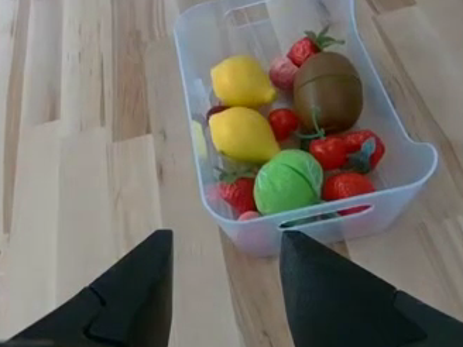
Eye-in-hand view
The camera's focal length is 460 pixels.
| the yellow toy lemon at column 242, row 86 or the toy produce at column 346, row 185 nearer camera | the toy produce |
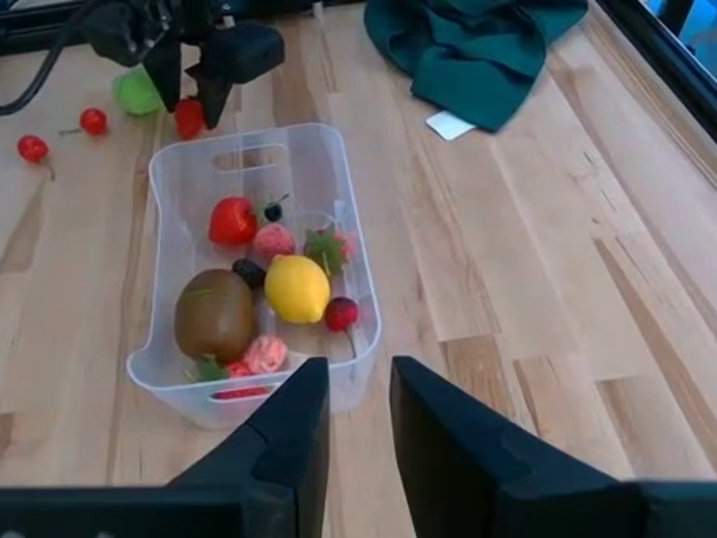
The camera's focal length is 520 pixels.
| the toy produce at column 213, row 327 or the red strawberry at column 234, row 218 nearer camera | the toy produce |
